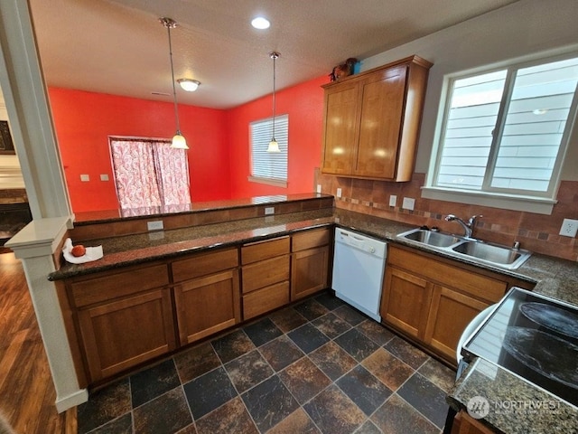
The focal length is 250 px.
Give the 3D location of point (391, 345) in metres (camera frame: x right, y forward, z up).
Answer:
(0.85, 2.05, -1.06)

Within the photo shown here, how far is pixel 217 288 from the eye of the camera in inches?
76.7

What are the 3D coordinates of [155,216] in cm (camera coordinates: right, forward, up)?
(-111, 206, 0)

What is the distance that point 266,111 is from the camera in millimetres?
4312

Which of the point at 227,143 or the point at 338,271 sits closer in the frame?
the point at 338,271

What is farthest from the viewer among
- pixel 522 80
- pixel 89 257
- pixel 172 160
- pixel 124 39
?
pixel 172 160

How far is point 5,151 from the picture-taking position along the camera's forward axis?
380 centimetres

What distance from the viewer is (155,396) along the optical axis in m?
1.59

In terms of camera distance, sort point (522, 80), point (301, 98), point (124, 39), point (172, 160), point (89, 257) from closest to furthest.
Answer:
1. point (89, 257)
2. point (522, 80)
3. point (124, 39)
4. point (301, 98)
5. point (172, 160)

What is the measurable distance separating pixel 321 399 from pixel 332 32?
9.12 feet

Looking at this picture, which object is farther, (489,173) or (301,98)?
(301,98)

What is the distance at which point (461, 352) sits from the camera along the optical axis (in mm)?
852

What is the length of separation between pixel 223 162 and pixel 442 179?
4.68 meters

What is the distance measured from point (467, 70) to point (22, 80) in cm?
304

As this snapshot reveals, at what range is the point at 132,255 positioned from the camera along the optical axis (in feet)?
5.25

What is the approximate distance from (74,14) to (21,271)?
3.16 meters

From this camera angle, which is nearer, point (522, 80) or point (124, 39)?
point (522, 80)

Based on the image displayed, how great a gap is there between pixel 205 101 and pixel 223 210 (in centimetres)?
331

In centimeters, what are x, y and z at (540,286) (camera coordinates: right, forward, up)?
(134, 133, -37)

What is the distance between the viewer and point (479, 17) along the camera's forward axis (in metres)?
1.88

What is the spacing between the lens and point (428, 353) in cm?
196

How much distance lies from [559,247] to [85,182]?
20.1 feet

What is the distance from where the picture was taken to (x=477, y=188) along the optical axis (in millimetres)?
2096
